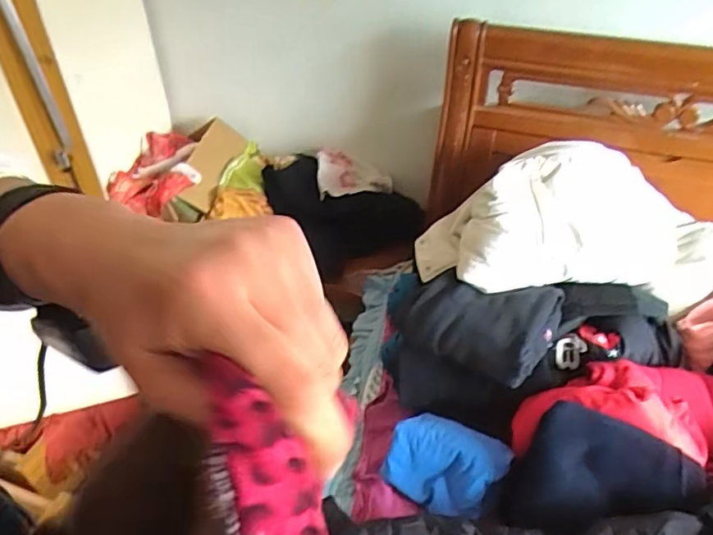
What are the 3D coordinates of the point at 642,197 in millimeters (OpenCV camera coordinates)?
(549, -134, 1121)

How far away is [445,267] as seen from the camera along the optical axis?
1.146 metres

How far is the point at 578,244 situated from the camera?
1.096m

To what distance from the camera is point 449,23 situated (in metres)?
1.255

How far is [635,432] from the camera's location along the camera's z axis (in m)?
0.869

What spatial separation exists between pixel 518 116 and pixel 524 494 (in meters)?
0.805

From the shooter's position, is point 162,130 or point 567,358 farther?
point 162,130

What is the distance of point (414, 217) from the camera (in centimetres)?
157.9

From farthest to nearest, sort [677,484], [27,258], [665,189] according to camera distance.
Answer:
[665,189]
[677,484]
[27,258]

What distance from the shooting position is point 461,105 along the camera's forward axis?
1.299 metres

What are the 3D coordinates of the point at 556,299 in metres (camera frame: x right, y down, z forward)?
(0.354, 0.056, 1.035)

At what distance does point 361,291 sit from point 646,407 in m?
0.694

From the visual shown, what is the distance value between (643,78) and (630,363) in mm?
588

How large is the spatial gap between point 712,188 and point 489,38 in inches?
22.39

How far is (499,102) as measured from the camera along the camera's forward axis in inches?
51.67

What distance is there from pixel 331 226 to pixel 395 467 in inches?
30.25

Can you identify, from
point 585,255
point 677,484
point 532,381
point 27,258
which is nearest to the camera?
point 27,258

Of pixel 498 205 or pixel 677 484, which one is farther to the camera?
pixel 498 205

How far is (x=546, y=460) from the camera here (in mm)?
893

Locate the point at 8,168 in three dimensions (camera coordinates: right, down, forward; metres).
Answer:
(-0.197, -0.056, 0.332)

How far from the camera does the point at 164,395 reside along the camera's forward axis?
0.226m

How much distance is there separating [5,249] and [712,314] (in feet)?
3.833

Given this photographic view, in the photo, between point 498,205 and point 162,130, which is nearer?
point 498,205
